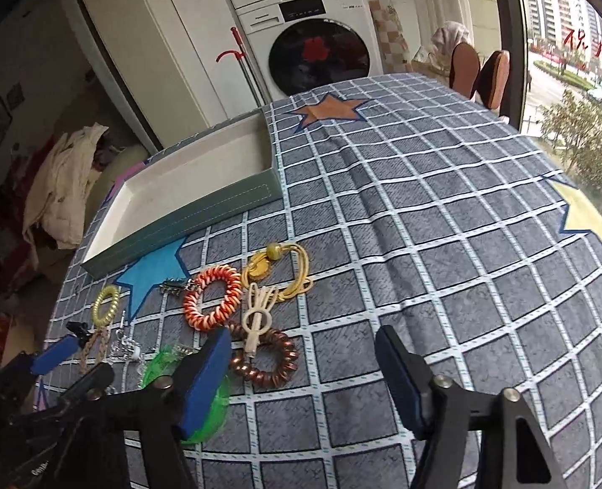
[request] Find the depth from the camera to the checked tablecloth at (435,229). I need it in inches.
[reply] 7 inches
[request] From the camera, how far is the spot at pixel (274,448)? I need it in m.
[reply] 0.11 metres
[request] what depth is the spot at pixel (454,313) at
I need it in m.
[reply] 0.14 metres
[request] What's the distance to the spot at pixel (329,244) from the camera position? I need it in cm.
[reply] 20 centimetres
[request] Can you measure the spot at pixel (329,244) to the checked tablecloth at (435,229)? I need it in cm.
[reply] 8 centimetres
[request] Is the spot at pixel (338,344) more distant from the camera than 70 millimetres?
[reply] Yes
